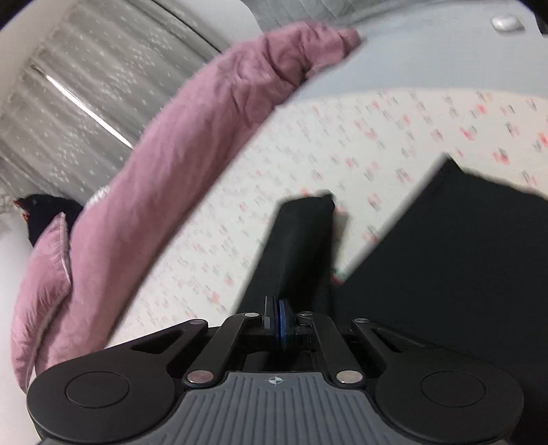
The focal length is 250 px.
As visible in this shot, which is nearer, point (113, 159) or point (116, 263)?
point (116, 263)

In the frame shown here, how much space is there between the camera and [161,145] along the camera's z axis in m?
0.519

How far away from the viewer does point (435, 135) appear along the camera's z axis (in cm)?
17.9

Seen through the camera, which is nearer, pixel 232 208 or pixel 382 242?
pixel 382 242

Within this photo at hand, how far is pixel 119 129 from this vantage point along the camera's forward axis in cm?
169.1

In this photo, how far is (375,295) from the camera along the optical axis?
140mm

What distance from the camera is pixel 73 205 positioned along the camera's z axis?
5.460 ft

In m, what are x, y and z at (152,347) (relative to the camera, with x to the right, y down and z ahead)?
(-0.039, 0.033, 0.067)

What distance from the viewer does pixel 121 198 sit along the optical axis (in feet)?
1.650

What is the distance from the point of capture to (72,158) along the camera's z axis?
159.0cm

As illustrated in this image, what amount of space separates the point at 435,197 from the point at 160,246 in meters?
0.557

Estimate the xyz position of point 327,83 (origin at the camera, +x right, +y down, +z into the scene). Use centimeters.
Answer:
(10.1, -32.7, 44.8)

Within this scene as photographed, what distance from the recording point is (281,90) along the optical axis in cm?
55.1

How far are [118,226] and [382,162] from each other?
53.6cm

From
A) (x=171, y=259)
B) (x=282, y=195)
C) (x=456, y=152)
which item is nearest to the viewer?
(x=456, y=152)

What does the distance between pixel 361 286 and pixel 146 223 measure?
19.69 inches

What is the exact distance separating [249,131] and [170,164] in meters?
0.201

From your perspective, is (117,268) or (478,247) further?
(117,268)

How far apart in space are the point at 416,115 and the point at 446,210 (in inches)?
5.47

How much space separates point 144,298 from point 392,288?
49.8 cm

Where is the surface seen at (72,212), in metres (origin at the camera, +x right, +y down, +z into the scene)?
(-1.742, -0.234, 1.613)

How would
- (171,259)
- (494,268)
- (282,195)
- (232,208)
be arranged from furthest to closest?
(171,259)
(232,208)
(282,195)
(494,268)

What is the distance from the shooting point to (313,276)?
0.570 feet
